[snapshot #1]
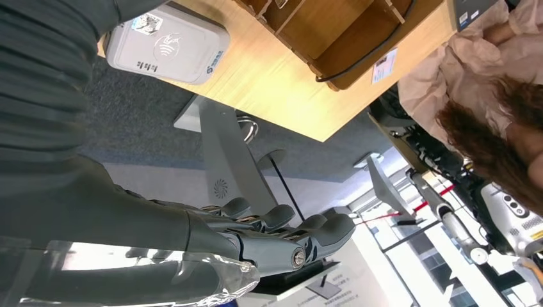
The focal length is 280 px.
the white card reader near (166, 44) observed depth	310 mm
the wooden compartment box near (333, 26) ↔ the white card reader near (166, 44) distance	200 mm
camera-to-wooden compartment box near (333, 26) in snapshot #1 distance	338 mm
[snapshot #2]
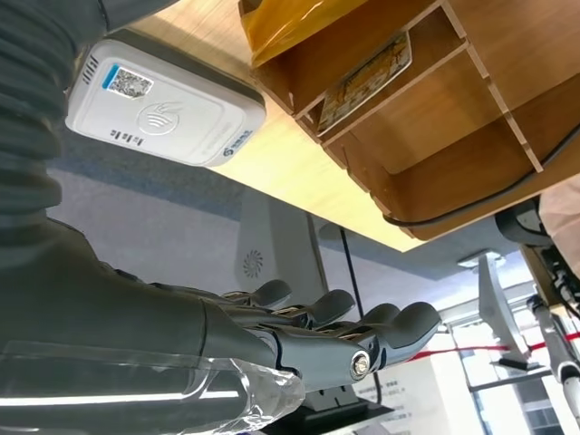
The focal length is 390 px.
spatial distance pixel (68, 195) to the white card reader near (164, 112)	1720 mm
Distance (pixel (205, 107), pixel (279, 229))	1088 mm
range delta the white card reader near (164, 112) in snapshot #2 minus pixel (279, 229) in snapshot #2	-1081 mm
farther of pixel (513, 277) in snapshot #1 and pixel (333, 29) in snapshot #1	pixel (513, 277) in snapshot #1
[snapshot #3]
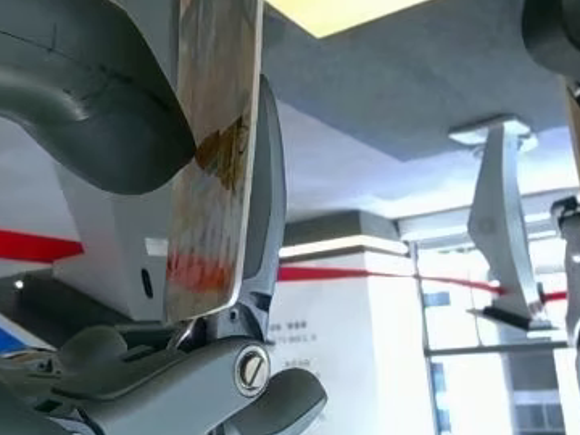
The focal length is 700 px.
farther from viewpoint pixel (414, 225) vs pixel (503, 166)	pixel (414, 225)
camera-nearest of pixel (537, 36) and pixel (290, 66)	pixel (537, 36)
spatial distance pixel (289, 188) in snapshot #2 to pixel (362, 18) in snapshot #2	264 mm
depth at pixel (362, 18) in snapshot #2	212 mm
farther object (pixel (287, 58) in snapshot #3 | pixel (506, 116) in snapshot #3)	pixel (506, 116) in snapshot #3
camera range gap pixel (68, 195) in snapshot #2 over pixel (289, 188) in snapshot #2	1309 mm
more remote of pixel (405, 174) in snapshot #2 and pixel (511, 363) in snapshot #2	pixel (511, 363) in snapshot #2
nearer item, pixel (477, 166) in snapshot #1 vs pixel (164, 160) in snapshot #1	pixel (477, 166) in snapshot #1
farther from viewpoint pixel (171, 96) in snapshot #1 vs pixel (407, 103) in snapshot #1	pixel (171, 96) in snapshot #1
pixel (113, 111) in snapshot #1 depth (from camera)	1356 mm
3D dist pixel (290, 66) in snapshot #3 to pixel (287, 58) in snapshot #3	106 mm
